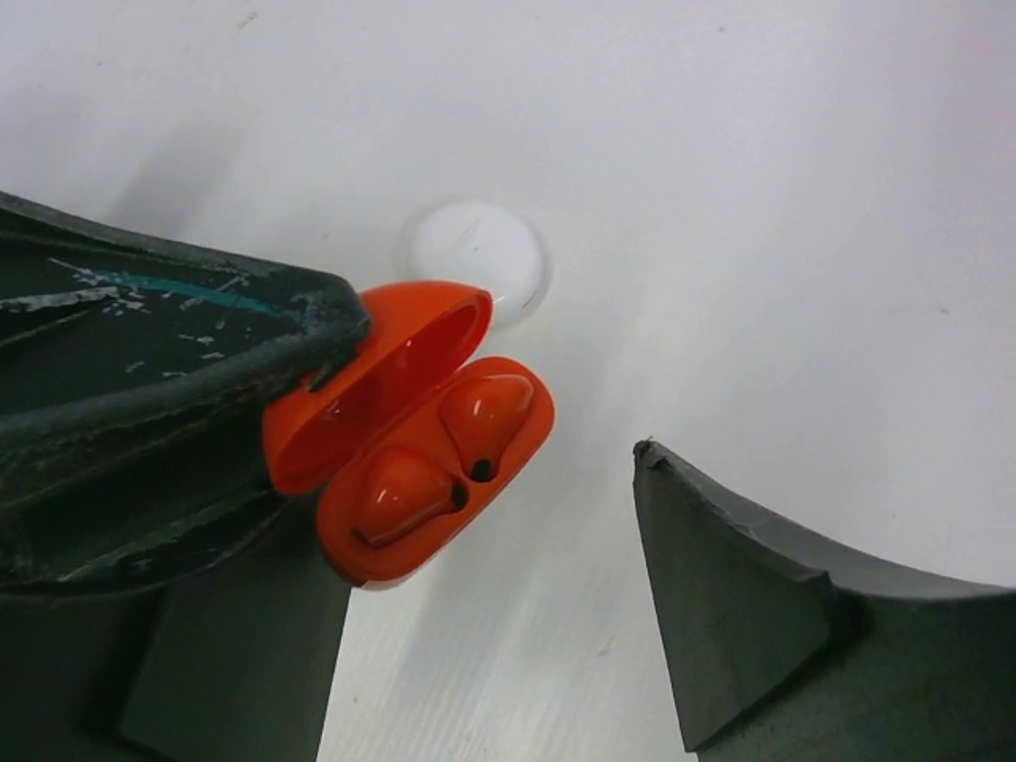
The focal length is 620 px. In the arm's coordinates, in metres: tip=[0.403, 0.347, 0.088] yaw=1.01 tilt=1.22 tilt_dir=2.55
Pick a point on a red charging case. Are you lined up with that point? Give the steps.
Red charging case: pixel (410, 440)
Spot straight below the gripper: (500, 453)
Error right in the image ≈ -0.018 m
Error up in the image ≈ -0.009 m (as if seen from straight overhead; perspective puts the point's pixel above the landing spot)
Image right, in the arm's axes = (cos(yaw), sin(yaw)) = (cos(1.01), sin(1.01)) = (0.532, 0.847)
Image up, in the arm's axes = (-sin(yaw), cos(yaw)) = (-0.847, 0.532)
Move = error right · image right + error up · image up = -0.018 · (0.532, 0.847) + (-0.009) · (-0.847, 0.532) = (-0.002, -0.020) m
Goal = tip + move = (0.403, 0.347) + (-0.002, -0.020) = (0.401, 0.327) m
Length of the move = √((-0.002)² + (-0.020)²) = 0.02010 m
Lined up (within 0.02 m)? 0.02010 ≥ 0.02, so no
